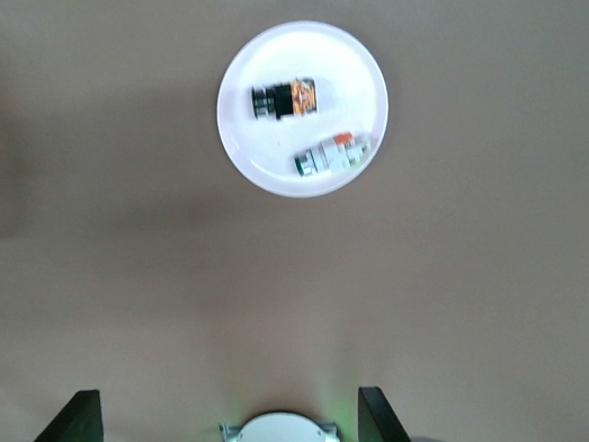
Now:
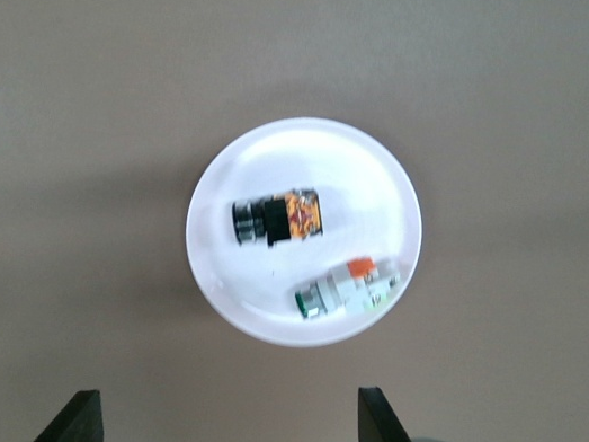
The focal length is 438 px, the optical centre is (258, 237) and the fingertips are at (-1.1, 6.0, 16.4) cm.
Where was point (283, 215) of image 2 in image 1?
[288, 97]
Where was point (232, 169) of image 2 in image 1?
[252, 61]
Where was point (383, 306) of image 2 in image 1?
[357, 167]
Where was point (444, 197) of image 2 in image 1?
[406, 88]
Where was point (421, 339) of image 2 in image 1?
[384, 195]
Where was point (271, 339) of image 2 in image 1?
[277, 192]
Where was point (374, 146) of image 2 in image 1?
[357, 45]
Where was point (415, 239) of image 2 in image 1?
[382, 119]
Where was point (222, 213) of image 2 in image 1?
[244, 95]
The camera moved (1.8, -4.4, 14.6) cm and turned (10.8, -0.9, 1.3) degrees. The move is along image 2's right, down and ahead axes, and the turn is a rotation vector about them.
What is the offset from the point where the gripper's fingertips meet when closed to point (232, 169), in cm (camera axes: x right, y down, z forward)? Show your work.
Same point in image 1: (252, 61)
Lens distortion: small
Without the rotation = (252, 61) rotated by (-10.8, 0.9, -1.3) degrees = (256, 151)
Shift in x = 256 - 232 = 24 px
Pixels from centre = 256 - 258 = -2 px
Depth = (focal length × move right - pixels from centre × move ahead) / shift = (438 × 1.8 - (-2) × 14.6) / 24 = (788.4 - (-29.2)) / 24 = 817.6 / 24 = 34.1 cm
Right of the camera = (x - centre x) × depth / focal length = (232 - 258) × 34.1 / 438 = -2.0 cm
Down from the camera = (y - centre y) × depth / focal length = (169 - 237) × 34.1 / 438 = -5.3 cm
Offset = (right, down, depth) - fingertips = (-2.0, -5.3, 34.1) - (-1.1, 6.0, 16.4) = (-0.9, -11.3, 17.7) cm
Between the fingers? no
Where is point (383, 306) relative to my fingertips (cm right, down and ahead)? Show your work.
Same point in image 1: (357, 167)
Lens distortion: small
Without the rotation = (357, 167) rotated by (-10.8, 0.9, -1.3) degrees = (362, 248)
Shift in y = 248 - 306 = -58 px
Pixels from centre = 248 - 237 = 11 px
Depth = (focal length × move down - pixels from centre × move ahead) / shift = (438 × (-4.4) - 11 × 14.6) / (-58) = (-1927.2 - 160.6) / (-58) = -2087.8 / (-58) = 36.0 cm
Right of the camera = (x - centre x) × depth / focal length = (383 - 258) × 36.0 / 438 = 10.3 cm
Down from the camera = (y - centre y) × depth / focal length = (306 - 237) × 36.0 / 438 = 5.7 cm
Offset = (right, down, depth) - fingertips = (10.3, 5.7, 36.0) - (-1.1, 6.0, 16.4) = (11.4, -0.3, 19.6) cm
Between the fingers? no
